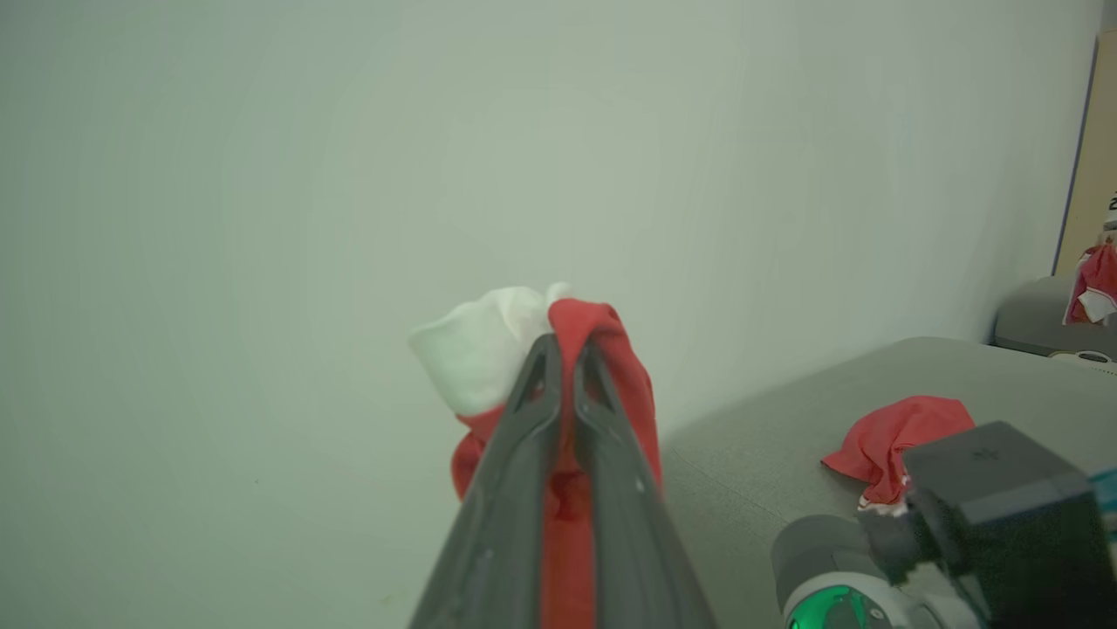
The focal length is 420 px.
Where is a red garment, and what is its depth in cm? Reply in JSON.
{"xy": [899, 433], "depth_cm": 47.0}
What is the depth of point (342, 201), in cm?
40.9
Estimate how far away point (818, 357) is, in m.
0.93
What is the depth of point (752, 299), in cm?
76.7
